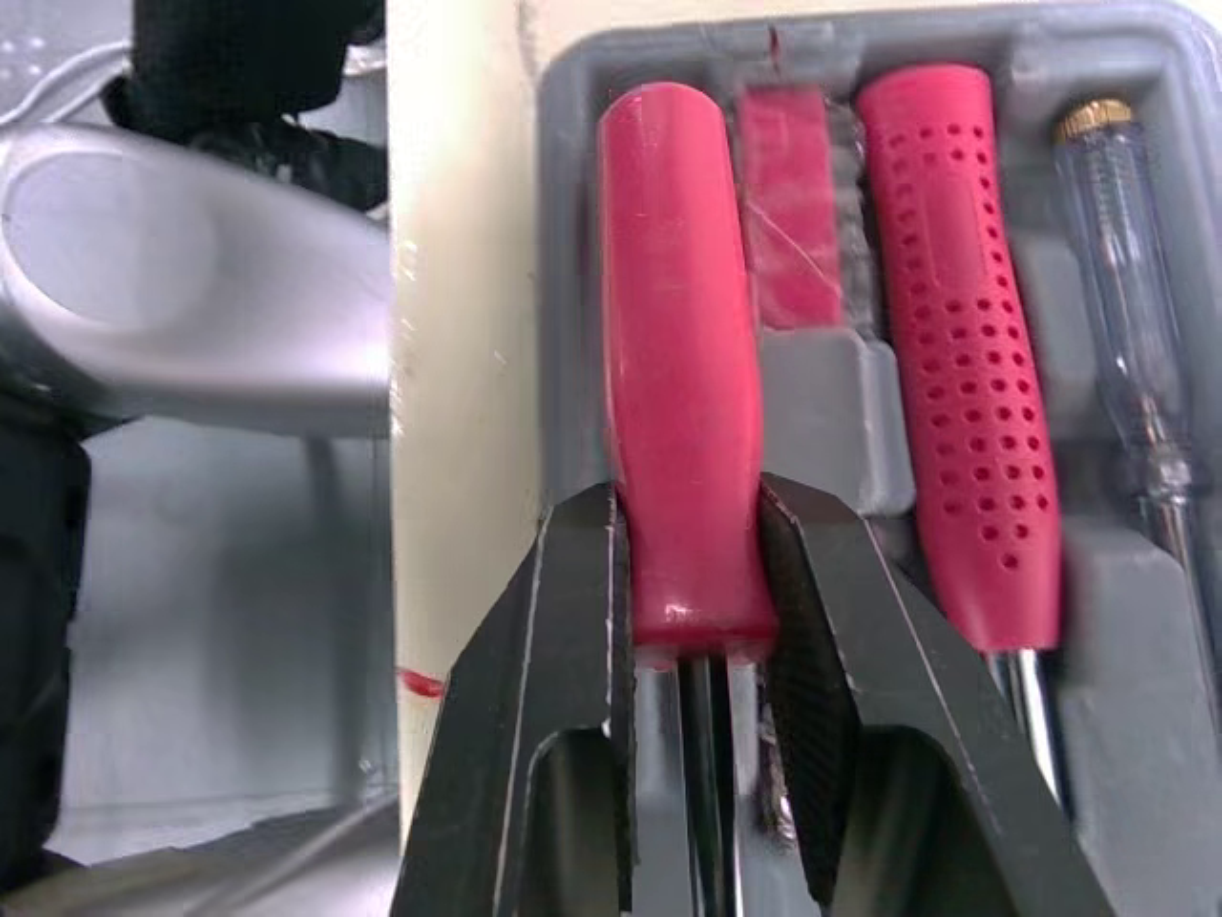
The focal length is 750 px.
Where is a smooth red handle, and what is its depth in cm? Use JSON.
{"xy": [680, 367], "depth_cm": 9.1}
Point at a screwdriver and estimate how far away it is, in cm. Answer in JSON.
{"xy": [1100, 144], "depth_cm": 12.4}
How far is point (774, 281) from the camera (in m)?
0.121
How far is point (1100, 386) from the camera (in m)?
0.120
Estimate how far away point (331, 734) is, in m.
0.770
